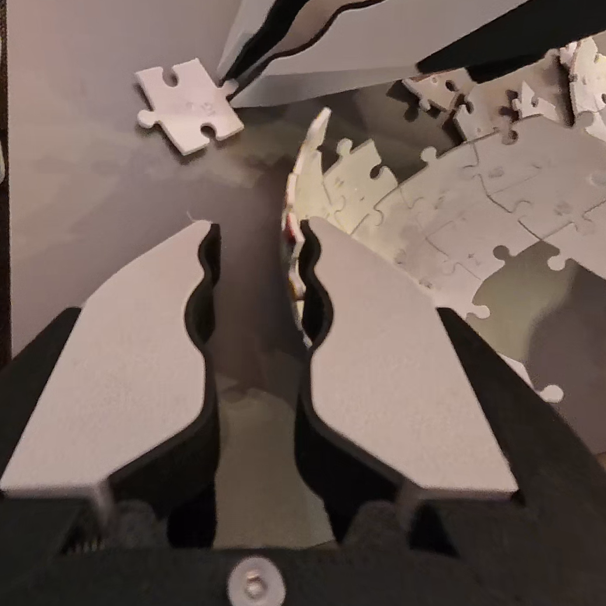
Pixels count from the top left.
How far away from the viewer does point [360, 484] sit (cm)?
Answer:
7.0 cm
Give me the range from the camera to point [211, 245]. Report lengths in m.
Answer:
0.118 m
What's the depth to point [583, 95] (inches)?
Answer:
10.5 in
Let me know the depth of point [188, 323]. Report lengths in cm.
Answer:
8.9 cm
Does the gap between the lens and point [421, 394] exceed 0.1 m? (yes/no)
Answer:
No
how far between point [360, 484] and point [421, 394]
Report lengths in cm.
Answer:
1.8 cm
